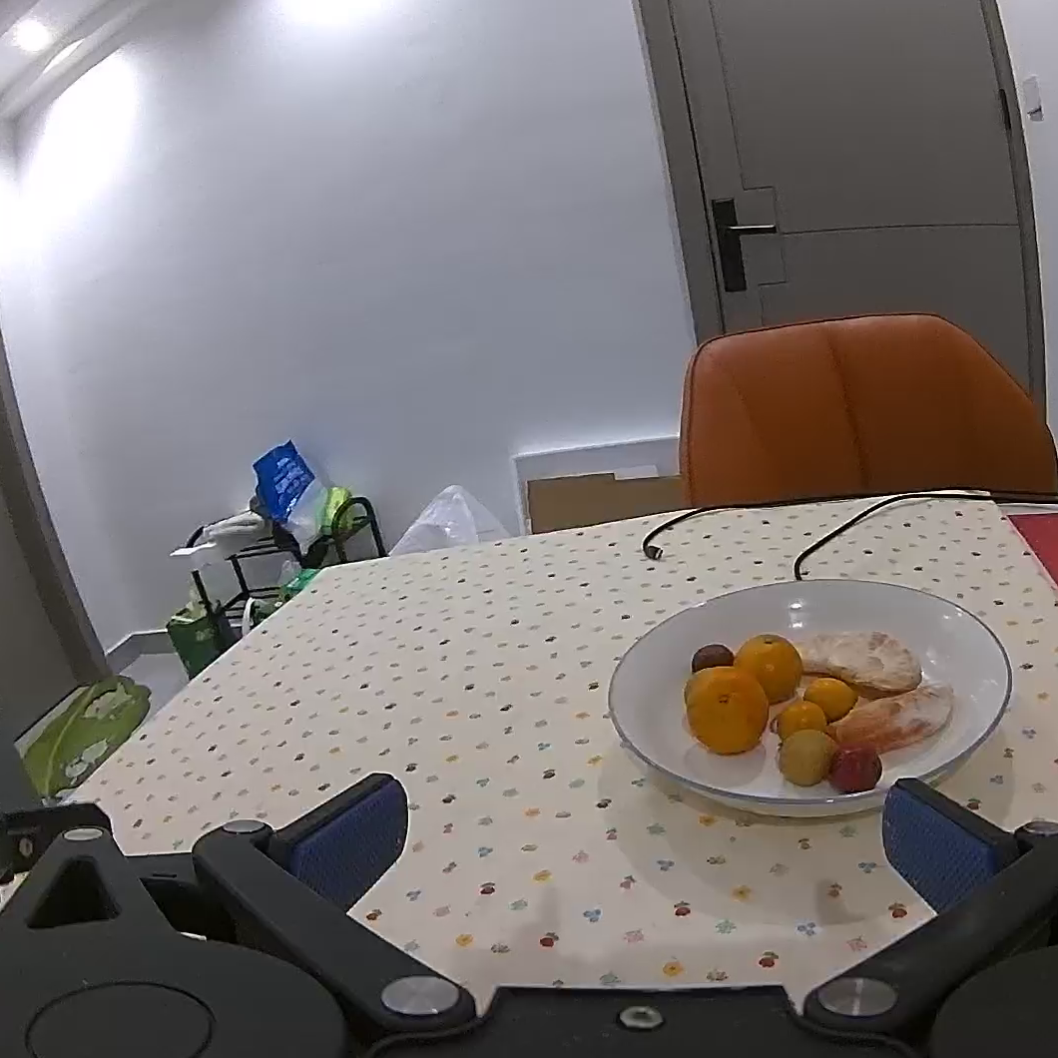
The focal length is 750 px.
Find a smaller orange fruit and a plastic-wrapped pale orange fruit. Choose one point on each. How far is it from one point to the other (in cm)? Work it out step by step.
Smaller orange fruit: pixel (767, 658), depth ~ 40.7 cm
Plastic-wrapped pale orange fruit: pixel (728, 708), depth ~ 36.8 cm
Gap in the image plane ~ 3.4 cm
Depth gap = 40.7 - 36.8 = 3.9 cm
Straight-line distance = sqrt(gap in the image plane**2 + depth gap**2) = sqrt(3.4**2 + 3.9**2) = 5.2 cm
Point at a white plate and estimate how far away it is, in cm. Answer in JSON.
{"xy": [960, 653], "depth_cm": 38.5}
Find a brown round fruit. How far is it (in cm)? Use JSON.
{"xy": [855, 771], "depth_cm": 32.7}
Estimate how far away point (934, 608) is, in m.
0.417
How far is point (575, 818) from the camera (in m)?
0.361
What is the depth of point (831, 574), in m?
0.558
